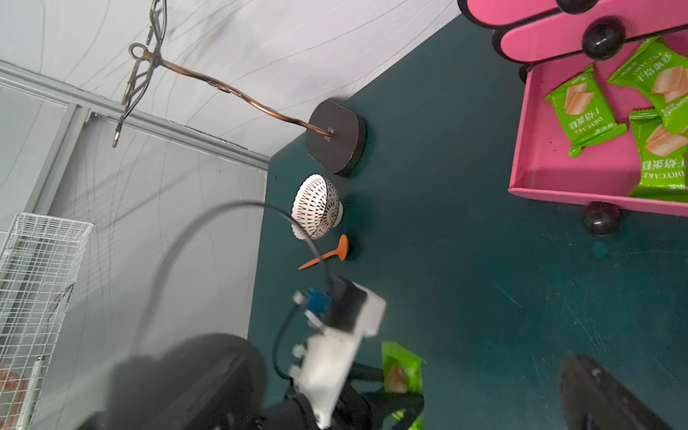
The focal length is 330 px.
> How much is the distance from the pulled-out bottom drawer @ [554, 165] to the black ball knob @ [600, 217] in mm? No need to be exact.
80 millimetres.
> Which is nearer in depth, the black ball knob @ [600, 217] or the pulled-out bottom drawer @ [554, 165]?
The black ball knob.
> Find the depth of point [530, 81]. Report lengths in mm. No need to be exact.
320 millimetres.
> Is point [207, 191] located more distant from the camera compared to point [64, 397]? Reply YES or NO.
YES.
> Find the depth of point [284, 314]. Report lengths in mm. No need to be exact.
693 millimetres.
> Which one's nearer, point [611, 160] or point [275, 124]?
Point [611, 160].
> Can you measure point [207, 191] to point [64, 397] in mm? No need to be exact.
426 millimetres.
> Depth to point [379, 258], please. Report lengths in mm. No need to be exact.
509 millimetres.
